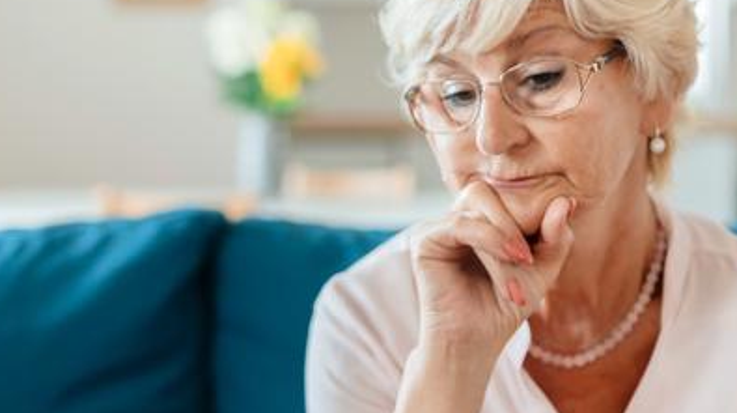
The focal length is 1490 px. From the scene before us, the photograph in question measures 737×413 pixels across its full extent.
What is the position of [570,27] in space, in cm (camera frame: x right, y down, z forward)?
(17, -15, 128)

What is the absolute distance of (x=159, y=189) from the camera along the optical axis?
5542 millimetres

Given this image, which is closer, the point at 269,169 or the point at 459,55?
the point at 459,55

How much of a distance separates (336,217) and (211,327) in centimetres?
173

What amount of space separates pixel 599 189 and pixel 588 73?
0.11m

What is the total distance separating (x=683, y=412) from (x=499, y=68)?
36 centimetres

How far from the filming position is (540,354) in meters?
1.43

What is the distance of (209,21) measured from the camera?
554 cm

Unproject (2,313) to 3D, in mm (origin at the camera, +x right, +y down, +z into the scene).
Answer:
(-410, 119, 1667)

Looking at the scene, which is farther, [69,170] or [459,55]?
[69,170]

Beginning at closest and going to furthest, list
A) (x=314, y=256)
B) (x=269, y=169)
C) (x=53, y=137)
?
(x=314, y=256), (x=269, y=169), (x=53, y=137)

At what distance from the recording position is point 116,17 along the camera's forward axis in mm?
5579

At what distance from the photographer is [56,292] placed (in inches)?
66.3

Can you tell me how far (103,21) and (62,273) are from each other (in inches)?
158

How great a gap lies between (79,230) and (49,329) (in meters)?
0.15

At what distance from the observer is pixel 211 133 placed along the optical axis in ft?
18.3

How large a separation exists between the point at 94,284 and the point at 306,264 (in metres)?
0.24

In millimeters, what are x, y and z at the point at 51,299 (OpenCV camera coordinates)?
(-359, 105, 1680)

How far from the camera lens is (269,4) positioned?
153 inches

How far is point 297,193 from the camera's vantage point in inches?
167

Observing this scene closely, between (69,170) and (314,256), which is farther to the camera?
(69,170)

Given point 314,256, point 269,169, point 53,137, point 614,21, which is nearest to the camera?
point 614,21

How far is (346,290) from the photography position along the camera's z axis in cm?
142
